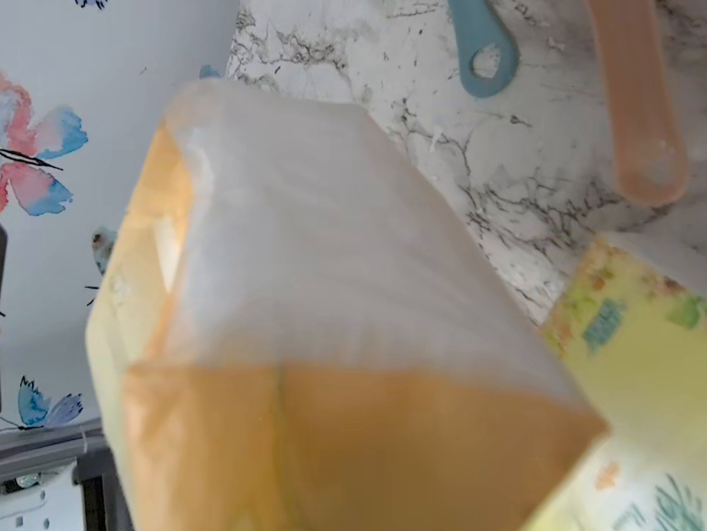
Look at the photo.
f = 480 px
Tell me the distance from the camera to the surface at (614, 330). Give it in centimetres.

Approximately 17.4 cm.

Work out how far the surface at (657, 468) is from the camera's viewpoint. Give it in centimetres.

Approximately 16.8 cm.

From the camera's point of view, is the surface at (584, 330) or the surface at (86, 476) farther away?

The surface at (86, 476).

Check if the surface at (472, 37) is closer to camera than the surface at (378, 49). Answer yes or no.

Yes.

